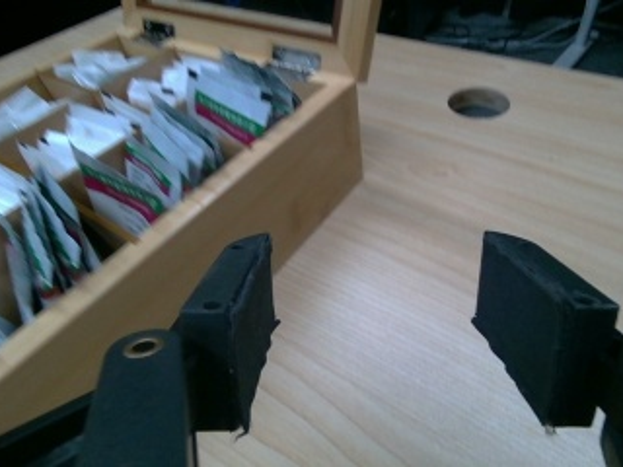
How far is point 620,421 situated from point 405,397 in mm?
135

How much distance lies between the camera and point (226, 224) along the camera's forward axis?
200 millimetres

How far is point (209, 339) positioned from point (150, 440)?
0.86 inches

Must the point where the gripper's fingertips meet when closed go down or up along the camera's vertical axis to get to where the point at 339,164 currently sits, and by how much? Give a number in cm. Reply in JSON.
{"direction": "up", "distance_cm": 4.9}

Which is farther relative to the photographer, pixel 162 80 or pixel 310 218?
pixel 162 80

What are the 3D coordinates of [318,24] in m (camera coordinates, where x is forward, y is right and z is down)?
(0.254, 0.005, -0.126)

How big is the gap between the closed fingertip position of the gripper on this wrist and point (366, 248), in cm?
14.0

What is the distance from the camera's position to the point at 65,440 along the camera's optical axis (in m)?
0.07

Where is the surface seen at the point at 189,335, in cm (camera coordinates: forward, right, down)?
(7.1, -2.0, 1.7)

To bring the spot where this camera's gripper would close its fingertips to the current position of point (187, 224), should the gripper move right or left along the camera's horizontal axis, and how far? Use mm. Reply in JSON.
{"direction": "left", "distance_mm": 68}

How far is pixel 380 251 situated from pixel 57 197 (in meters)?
0.16

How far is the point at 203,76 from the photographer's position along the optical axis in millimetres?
234

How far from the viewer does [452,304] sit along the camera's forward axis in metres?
0.22

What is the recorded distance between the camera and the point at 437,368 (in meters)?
0.20

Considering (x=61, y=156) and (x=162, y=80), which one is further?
(x=162, y=80)

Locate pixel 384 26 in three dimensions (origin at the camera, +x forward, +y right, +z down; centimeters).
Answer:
(160.6, 28.3, -79.8)

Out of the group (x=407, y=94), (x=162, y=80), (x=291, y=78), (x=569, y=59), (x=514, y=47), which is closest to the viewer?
(x=291, y=78)

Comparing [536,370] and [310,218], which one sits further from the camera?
[310,218]

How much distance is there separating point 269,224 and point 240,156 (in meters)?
0.04

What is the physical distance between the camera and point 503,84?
353 mm

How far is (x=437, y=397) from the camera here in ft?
0.61

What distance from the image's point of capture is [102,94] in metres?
0.27

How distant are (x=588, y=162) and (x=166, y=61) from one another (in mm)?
302

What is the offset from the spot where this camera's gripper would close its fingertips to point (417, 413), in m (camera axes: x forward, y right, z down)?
(0.072, 0.030, 0.073)

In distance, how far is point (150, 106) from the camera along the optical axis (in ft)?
0.87

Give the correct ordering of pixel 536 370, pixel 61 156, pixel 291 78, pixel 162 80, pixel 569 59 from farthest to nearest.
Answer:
pixel 569 59, pixel 162 80, pixel 291 78, pixel 61 156, pixel 536 370

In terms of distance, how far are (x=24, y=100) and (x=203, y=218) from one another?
206 mm
